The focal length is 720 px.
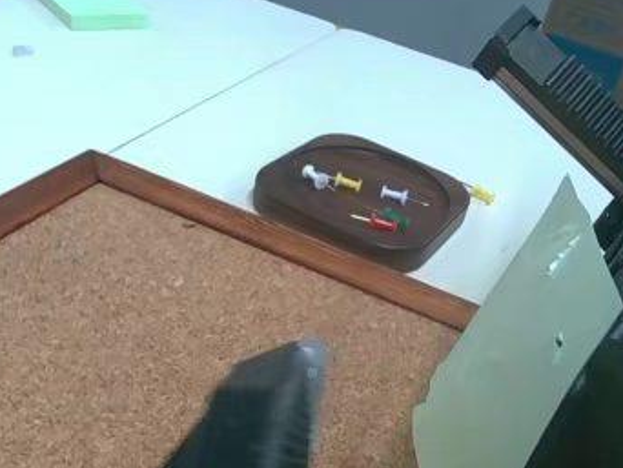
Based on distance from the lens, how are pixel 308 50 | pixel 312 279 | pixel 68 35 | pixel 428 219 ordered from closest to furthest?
pixel 312 279 → pixel 428 219 → pixel 68 35 → pixel 308 50

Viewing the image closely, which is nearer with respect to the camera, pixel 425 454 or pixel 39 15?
pixel 425 454

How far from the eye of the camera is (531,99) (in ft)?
0.437

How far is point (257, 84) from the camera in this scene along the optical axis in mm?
477

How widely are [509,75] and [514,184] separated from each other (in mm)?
292

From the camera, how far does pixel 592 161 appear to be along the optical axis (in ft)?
0.430

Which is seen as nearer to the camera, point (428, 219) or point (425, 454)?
point (425, 454)

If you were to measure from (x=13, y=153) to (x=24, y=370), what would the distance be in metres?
0.160

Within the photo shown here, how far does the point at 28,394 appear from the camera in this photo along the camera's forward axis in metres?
0.207

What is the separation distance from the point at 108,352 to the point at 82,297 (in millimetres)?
28

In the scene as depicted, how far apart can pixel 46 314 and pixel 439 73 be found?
0.418 m

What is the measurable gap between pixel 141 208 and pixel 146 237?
2.1cm

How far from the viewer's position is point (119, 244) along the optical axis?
27.5 cm

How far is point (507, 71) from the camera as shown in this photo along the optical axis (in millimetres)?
134

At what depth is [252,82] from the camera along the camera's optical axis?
47.8cm

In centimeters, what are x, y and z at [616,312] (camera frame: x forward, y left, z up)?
(9.4, -4.2, -1.1)

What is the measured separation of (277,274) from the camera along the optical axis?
27.7 cm

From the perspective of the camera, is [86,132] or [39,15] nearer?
[86,132]

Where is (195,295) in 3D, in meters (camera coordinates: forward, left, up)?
(0.256, 0.040, -0.022)

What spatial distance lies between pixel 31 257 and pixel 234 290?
0.070 meters

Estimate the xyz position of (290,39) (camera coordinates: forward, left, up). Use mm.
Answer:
(571, 14, 150)

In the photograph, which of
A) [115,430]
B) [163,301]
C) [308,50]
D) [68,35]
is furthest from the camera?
[308,50]

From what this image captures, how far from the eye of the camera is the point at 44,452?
0.627 ft
